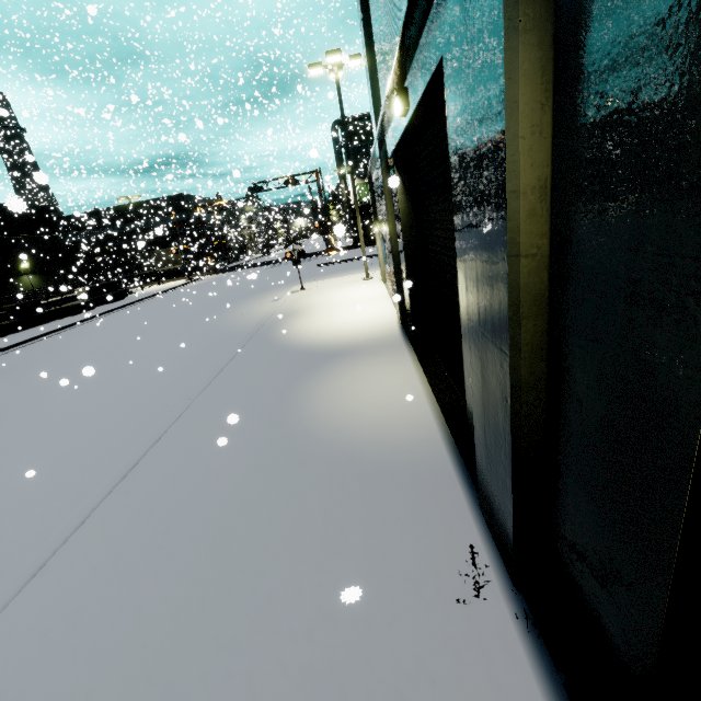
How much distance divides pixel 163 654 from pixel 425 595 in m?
2.23

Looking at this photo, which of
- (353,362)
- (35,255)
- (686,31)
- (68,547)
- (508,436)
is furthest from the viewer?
(35,255)

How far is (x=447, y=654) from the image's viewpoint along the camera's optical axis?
8.39ft

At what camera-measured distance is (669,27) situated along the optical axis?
107 centimetres

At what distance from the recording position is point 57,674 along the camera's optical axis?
289 centimetres

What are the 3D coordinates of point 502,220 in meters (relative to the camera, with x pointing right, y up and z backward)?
(0.87, 0.74, -2.01)

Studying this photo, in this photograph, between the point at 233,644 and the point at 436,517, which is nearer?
the point at 233,644

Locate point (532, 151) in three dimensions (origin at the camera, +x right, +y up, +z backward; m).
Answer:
(0.93, 1.01, -1.78)

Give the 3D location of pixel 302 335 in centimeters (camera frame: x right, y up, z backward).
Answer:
(-151, 47, -1111)

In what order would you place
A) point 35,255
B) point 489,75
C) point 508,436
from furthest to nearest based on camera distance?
point 35,255 → point 508,436 → point 489,75

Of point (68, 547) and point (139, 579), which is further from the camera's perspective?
point (68, 547)

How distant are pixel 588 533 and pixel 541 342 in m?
1.13

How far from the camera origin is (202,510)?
4.42 meters

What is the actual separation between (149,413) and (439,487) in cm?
704

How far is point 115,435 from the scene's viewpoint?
7410 millimetres

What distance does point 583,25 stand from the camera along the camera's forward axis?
143cm

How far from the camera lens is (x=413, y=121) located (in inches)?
216

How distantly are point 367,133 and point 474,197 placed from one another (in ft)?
170

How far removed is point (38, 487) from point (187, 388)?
3659mm

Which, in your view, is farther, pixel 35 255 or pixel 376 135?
pixel 35 255

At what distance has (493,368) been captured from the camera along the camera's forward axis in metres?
2.57

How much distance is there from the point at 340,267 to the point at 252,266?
18577mm

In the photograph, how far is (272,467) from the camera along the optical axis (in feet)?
16.5
